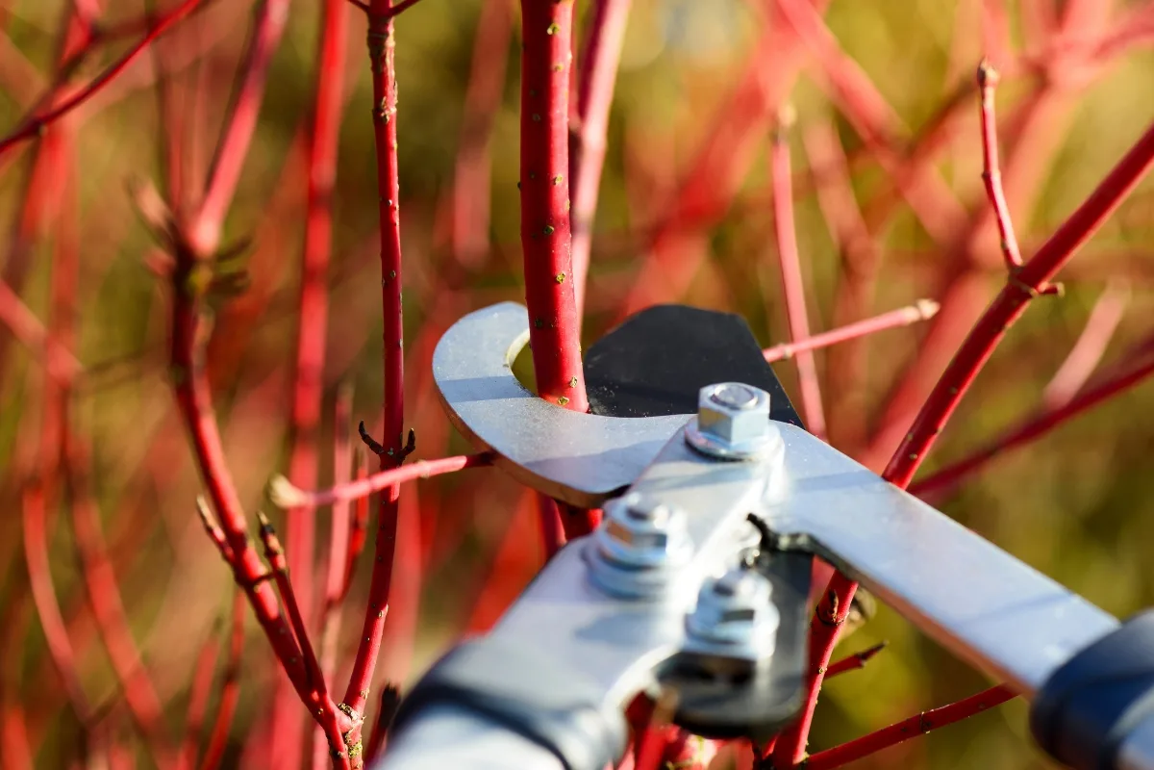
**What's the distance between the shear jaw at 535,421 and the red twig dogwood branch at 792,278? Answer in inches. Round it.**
6

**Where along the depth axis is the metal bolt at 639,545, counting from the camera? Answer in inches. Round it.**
11

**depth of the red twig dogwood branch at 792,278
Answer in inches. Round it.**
19

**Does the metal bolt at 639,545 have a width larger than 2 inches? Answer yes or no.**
No

